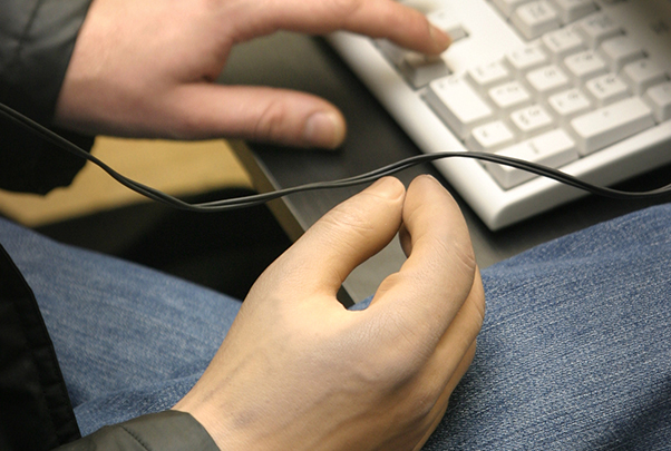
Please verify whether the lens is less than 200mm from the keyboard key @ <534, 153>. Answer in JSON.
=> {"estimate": false}
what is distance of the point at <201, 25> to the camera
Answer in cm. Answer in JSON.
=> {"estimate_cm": 37.6}
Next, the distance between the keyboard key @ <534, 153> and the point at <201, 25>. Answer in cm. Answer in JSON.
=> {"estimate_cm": 14.6}
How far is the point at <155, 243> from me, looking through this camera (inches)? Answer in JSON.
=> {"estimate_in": 18.5}
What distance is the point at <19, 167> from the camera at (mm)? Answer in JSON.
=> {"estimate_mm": 404}
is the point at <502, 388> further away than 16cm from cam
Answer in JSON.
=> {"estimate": true}
